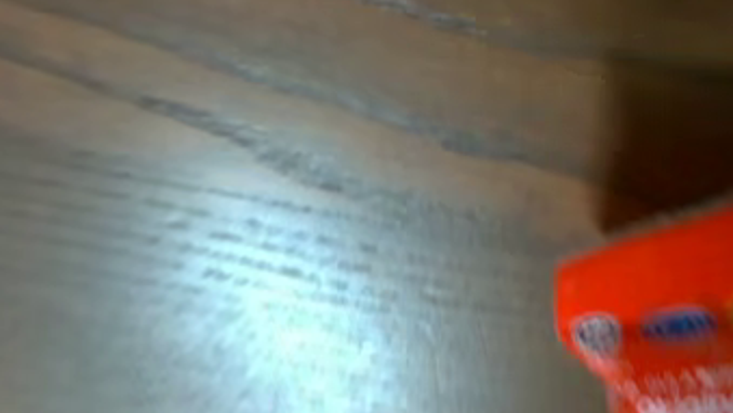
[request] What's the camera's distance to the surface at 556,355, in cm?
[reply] 18.0
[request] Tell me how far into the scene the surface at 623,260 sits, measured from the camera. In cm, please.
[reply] 14.6
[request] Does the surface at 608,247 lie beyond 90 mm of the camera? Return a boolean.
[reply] true
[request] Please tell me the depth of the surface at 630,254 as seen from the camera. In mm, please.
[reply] 146
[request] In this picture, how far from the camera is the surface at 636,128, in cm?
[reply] 15.8
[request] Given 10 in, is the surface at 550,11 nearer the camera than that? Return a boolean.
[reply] true
